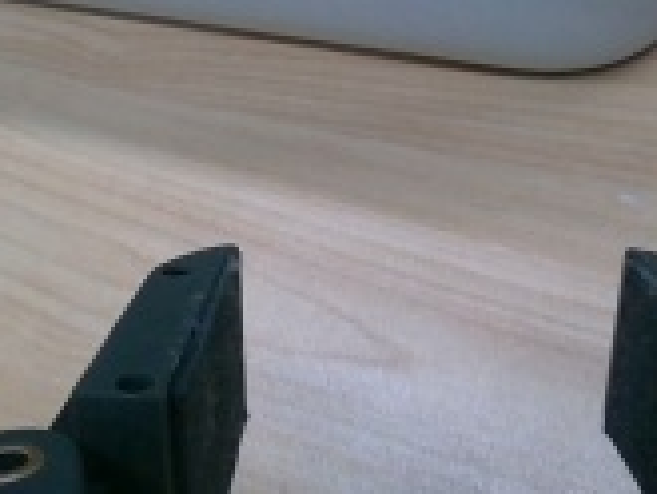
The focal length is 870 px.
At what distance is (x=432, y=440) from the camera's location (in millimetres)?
131

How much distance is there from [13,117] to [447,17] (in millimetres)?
104

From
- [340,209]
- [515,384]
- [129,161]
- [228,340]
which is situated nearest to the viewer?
[228,340]

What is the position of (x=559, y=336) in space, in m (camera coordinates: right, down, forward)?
(0.038, 0.015, 0.140)

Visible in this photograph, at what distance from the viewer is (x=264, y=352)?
14.9 centimetres

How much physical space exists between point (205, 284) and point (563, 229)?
0.08m

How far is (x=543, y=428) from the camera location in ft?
0.42

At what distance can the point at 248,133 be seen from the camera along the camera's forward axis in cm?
18.9

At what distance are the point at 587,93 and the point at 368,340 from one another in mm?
74

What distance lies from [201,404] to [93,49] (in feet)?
0.53

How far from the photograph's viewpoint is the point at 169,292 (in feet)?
0.30

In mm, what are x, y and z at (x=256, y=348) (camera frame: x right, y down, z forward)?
(-12, 18, 149)

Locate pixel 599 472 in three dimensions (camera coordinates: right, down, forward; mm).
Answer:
(39, 33, 123)

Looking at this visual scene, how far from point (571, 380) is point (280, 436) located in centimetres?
4.7

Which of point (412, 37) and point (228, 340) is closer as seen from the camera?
point (228, 340)

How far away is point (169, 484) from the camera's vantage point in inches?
2.85

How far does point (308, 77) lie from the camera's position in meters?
0.20

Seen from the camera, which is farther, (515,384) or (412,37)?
(412,37)

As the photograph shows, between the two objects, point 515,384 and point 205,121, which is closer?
point 515,384

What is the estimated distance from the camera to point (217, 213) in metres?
0.17

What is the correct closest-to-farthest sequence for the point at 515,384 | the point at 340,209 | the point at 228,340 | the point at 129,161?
the point at 228,340, the point at 515,384, the point at 340,209, the point at 129,161

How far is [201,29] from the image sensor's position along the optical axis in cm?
21.9

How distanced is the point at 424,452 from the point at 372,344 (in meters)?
0.02
